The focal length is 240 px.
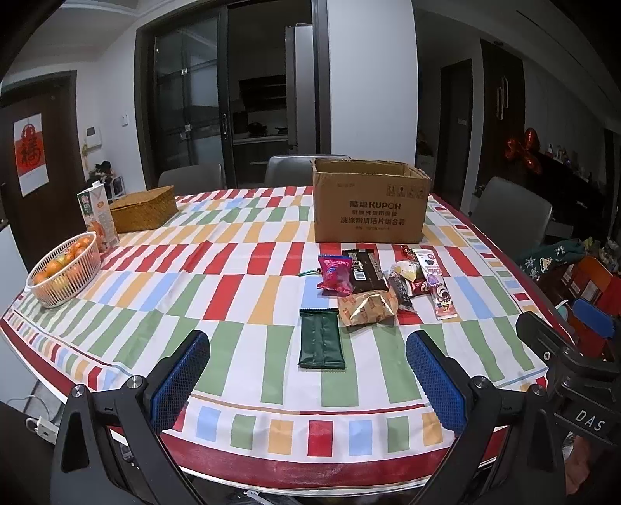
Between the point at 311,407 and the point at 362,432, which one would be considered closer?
the point at 362,432

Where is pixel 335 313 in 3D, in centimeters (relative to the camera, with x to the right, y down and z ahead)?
(3.8, 6.6, 31.9)

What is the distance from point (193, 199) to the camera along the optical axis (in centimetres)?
84.0

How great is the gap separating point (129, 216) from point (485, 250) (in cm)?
102.2

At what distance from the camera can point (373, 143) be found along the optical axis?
4.680 feet

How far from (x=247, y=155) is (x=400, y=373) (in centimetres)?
377.9

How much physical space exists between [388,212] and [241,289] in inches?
12.49

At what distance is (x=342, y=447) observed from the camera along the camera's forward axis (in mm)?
174

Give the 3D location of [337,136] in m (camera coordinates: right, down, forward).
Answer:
(0.202, -0.852, 1.427)

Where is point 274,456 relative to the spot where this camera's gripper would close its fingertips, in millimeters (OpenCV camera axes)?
(-31, 144, 38)

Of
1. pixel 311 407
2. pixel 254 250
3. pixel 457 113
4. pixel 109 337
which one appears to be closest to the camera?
pixel 311 407

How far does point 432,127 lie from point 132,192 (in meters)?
4.10

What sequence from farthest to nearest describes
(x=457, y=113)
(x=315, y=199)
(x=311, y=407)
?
(x=457, y=113), (x=315, y=199), (x=311, y=407)

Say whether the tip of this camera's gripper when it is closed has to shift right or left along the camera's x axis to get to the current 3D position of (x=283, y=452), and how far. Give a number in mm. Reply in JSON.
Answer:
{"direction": "left", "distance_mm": 22}

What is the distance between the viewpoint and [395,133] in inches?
53.85

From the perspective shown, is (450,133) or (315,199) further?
(450,133)

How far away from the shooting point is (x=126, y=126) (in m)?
1.36

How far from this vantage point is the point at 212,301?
356mm

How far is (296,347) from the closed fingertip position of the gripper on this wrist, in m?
0.17

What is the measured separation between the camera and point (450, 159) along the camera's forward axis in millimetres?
2849

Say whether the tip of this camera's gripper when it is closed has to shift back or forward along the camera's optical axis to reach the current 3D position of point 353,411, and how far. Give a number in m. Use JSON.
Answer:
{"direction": "forward", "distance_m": 0.077}

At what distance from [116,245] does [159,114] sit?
1.65 metres

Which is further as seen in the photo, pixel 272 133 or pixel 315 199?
pixel 272 133

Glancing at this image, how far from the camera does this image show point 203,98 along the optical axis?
138.9 centimetres

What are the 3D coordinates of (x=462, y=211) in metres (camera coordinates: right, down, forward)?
(1.985, -0.673, 2.536)

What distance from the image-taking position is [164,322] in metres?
0.31

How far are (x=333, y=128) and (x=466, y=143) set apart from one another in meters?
2.20
